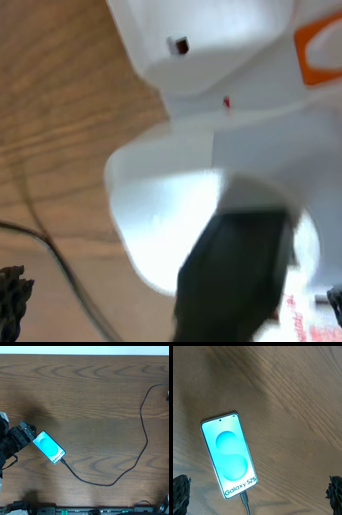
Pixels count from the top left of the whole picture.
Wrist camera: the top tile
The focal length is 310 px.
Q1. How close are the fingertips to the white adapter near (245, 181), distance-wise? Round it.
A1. 5 centimeters, roughly.

